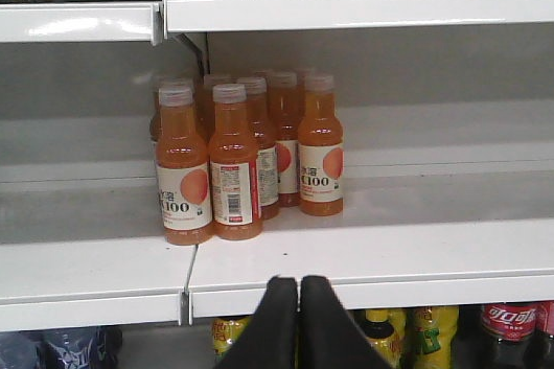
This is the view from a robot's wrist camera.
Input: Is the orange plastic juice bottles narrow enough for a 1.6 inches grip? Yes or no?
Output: no
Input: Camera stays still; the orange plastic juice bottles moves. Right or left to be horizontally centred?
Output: right
